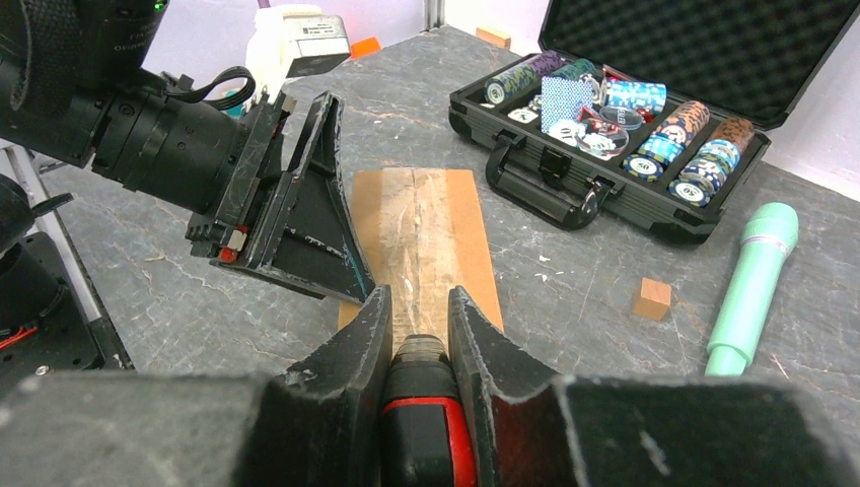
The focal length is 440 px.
Operator: Find the true width of the small tan block seen at (652,299). In mm, please.
Robot: 28 mm.
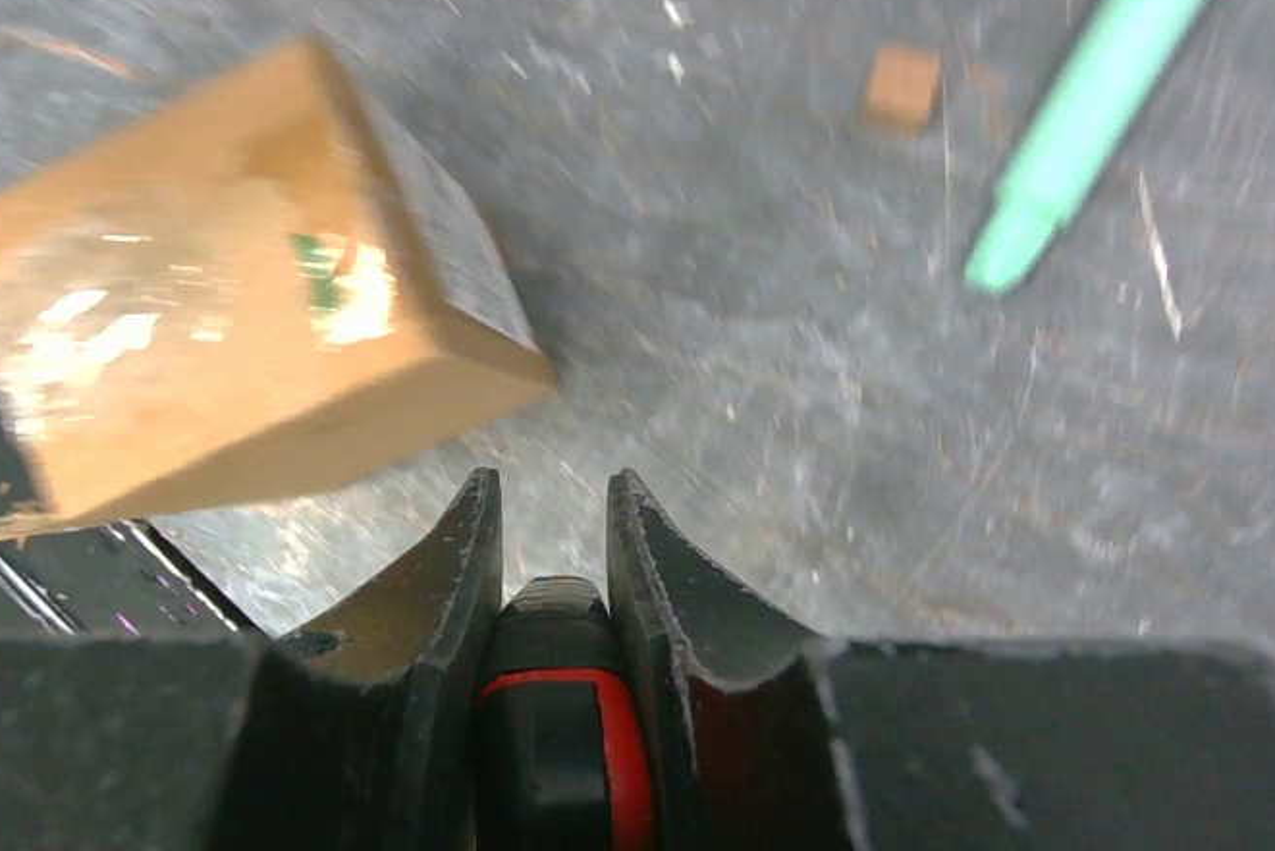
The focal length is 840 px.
Operator: Find the true width of the small wooden cube. In mm, please.
Robot: 28 mm.
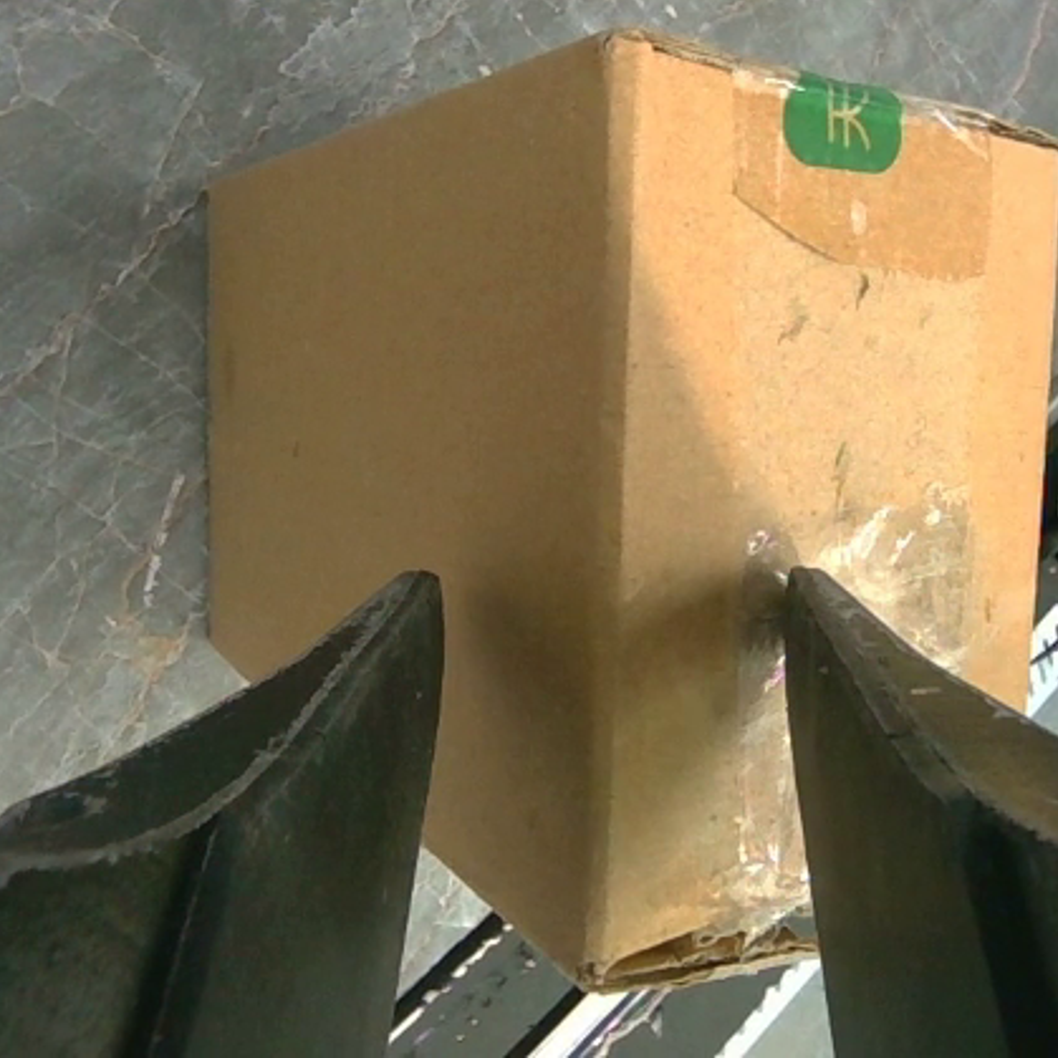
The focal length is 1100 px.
Operator: Find the true width of the green sticker. In mm, please.
Robot: 12 mm.
